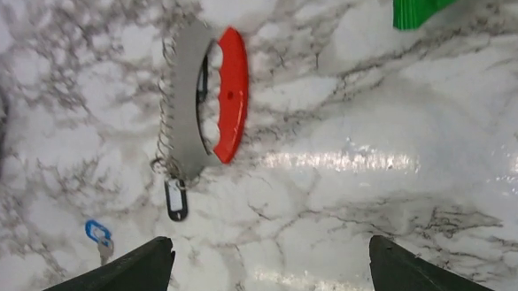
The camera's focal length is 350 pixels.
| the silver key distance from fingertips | 32.2 centimetres |
